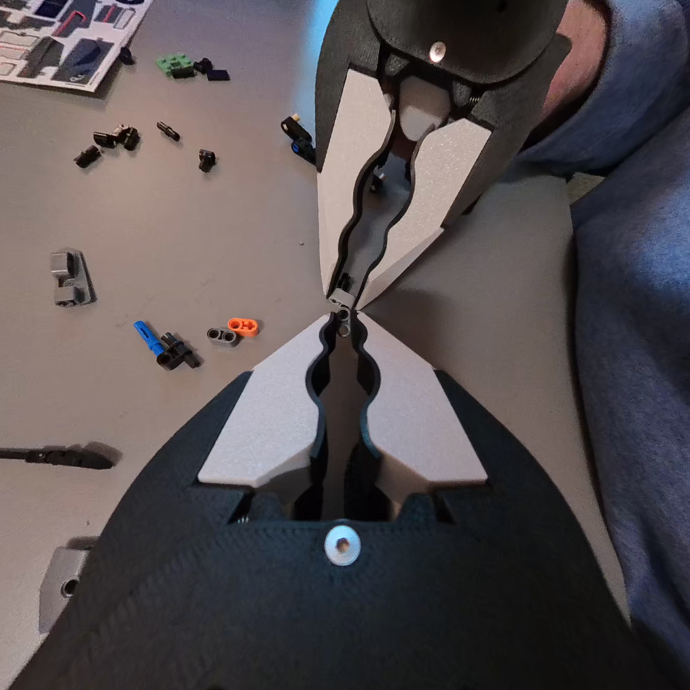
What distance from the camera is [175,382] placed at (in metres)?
0.150

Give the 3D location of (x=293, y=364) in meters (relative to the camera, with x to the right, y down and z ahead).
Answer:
(-0.018, 0.006, 0.098)

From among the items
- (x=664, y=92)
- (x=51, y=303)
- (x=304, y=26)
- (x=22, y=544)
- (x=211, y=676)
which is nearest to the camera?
(x=211, y=676)

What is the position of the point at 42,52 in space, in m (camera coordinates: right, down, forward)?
(-0.216, -0.209, 0.207)

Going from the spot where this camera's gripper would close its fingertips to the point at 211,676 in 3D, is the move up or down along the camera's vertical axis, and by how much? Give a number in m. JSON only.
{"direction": "down", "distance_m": 0.058}

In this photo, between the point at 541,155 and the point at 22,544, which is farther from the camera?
the point at 541,155

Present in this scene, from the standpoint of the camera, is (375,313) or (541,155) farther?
(541,155)

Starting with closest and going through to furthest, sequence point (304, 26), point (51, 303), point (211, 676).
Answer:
1. point (211, 676)
2. point (51, 303)
3. point (304, 26)

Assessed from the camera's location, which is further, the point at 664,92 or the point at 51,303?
the point at 664,92

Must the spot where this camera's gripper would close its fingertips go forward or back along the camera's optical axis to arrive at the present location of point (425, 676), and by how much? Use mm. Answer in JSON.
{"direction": "back", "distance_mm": 115}

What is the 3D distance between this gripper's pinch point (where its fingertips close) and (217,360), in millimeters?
73

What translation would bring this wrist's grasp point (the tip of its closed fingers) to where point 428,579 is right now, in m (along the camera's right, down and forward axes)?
(0.013, 0.052, -0.106)

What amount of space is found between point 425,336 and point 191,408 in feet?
0.454

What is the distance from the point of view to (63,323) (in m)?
0.150

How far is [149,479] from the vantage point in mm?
64

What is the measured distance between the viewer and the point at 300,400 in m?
0.083

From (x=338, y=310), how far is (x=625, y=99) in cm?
22.2

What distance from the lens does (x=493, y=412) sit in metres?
0.172

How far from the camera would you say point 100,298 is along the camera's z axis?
0.518 feet

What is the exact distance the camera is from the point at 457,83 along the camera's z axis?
0.117 meters

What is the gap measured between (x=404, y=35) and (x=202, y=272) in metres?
0.146

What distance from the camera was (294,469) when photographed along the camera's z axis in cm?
6.7

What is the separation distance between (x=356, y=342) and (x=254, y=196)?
0.142m

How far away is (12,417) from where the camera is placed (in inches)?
5.23

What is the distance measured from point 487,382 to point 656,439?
7.7cm

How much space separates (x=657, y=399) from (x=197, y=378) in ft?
0.757

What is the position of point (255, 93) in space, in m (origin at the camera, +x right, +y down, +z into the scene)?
(-0.072, -0.203, 0.233)
